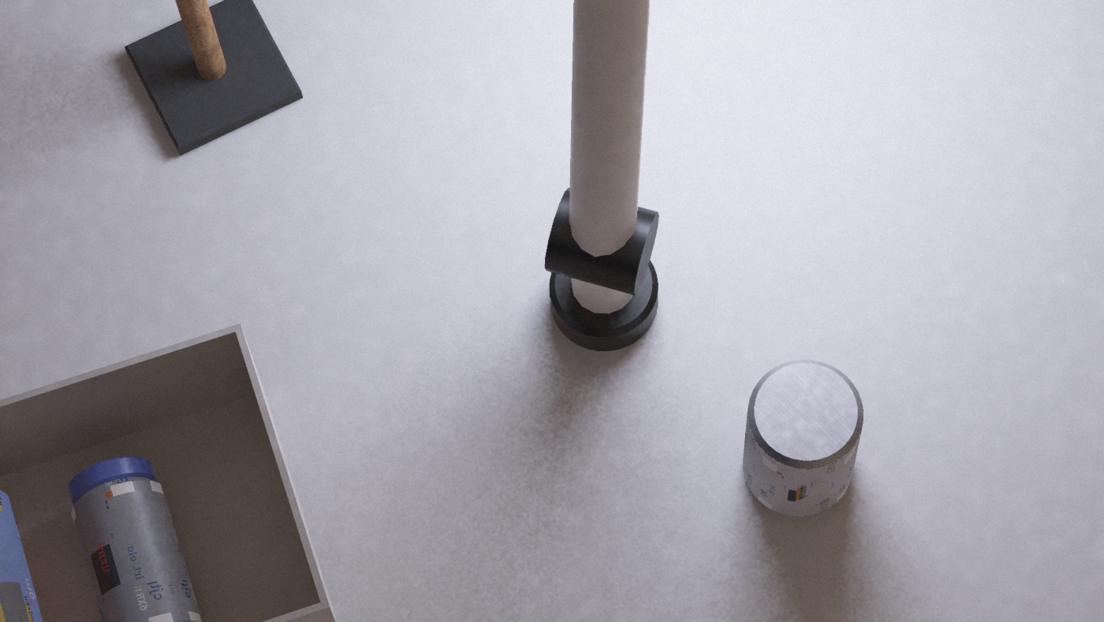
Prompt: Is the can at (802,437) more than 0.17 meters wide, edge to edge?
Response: No

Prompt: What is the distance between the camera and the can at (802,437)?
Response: Around 1.84 meters

